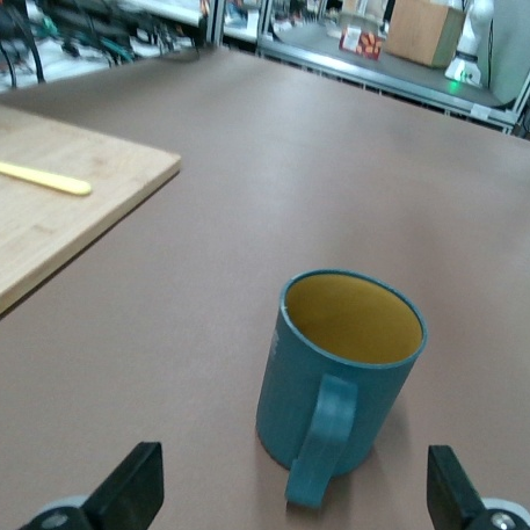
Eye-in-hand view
Please say whether the cup lies to the right of the robot's hand.

yes

Please say whether the board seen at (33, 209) lies to the right of the robot's hand.

no

Homework: given the wrist camera view, must the robot's hand move up or down to point directly at the board?

up

Where does the cup lie vertically with respect to the gripper's line of approach, according to the wrist camera (cm)?

up: 1.7 centimeters

